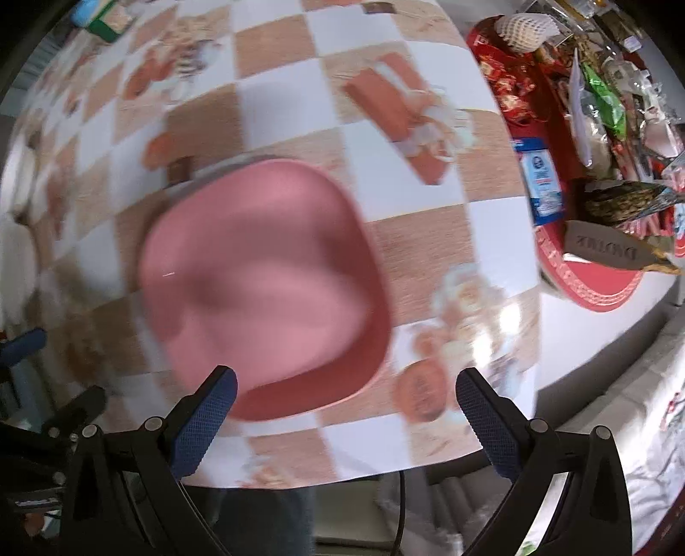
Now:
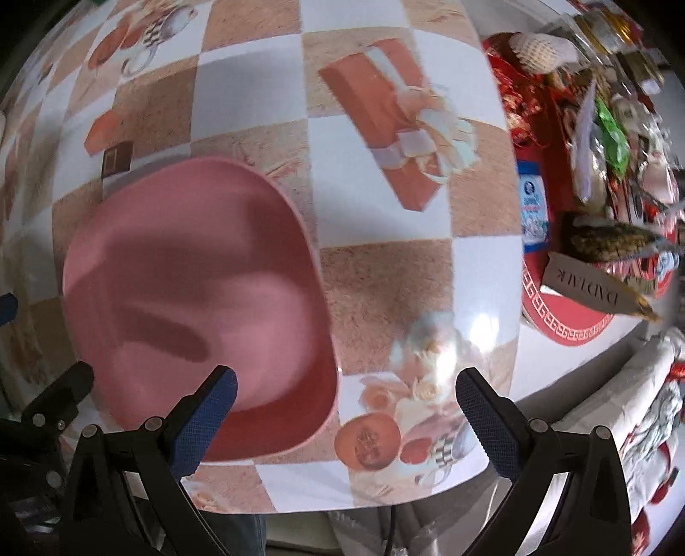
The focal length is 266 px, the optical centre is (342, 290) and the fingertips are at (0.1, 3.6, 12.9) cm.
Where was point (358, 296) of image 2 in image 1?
[398, 257]
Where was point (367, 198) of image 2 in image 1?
[395, 180]
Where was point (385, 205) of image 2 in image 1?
[409, 184]
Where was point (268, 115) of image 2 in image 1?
[306, 125]
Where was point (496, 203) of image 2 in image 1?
[499, 172]
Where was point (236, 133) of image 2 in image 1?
[282, 142]
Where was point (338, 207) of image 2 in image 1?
[373, 190]
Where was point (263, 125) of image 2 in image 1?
[303, 134]
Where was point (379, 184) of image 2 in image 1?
[403, 169]
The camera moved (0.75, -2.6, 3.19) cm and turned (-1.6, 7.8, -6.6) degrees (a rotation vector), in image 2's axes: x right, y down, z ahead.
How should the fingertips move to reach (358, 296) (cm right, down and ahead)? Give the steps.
In image 1: (398, 257)
Lens distortion: small
Without the rotation = (398, 257) rotated by (1.6, -7.8, 6.6) degrees = (365, 255)
Parallax in y = 255 - 296 = -41 px
Pixels from centre = 255 - 290 = -35 px
Depth = (focal length · move down - pixels from centre · move ahead) / parallax = (266 · (-2.6) - (-35) · 3.19) / (-41) = (-691.6 - (-111.65)) / (-41) = -579.95 / (-41) = 14.1 cm
Right of the camera = (x - centre x) · depth / focal length = (358 - 342) · 14.1 / 266 = 0.8 cm
Down from the camera = (y - centre y) · depth / focal length = (296 - 290) · 14.1 / 266 = 0.3 cm
From the fingertips = (right, down, depth) - fingertips = (0.8, 0.3, 14.1) - (0.1, 3.6, 12.9) = (0.7, -3.3, 1.2) cm
Between the fingers? no
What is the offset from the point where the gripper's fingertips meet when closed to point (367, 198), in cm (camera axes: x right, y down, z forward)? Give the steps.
In image 1: (395, 180)
Lens distortion: too large to triangulate
Estimated depth ≈ 13.2 cm
Right of the camera ≈ 1.3 cm
Down from the camera ≈ -4.8 cm
From the fingertips = (right, down, depth) - fingertips = (1.3, -4.8, 13.2) - (0.1, 3.6, 12.9) = (1.2, -8.4, 0.3) cm
Between the fingers? no
